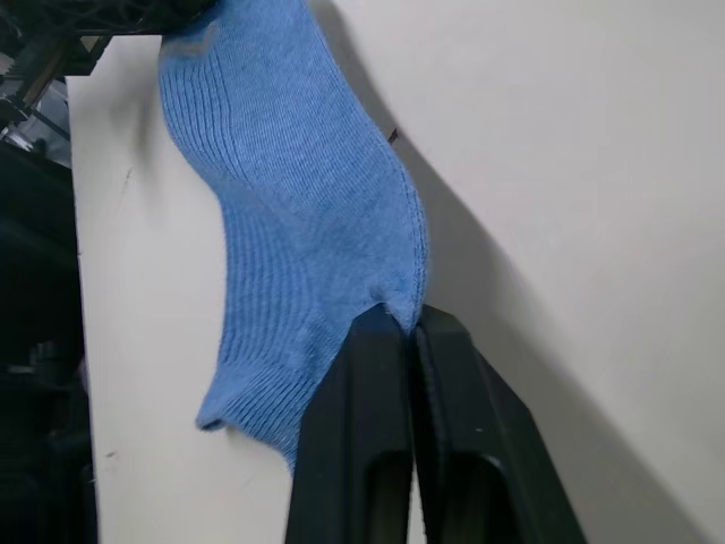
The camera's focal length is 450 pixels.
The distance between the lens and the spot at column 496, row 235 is 11.0cm.
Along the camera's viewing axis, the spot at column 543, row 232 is 10.5cm out.
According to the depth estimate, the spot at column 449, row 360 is 7.1cm from the camera.
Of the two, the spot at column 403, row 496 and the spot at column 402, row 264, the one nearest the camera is the spot at column 403, row 496.
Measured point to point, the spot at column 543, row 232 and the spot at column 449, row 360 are 5.1cm apart.
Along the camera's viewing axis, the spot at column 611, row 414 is 8.9cm out.
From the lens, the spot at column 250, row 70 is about 16.3cm away.
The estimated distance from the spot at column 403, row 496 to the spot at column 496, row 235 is 6.9cm.
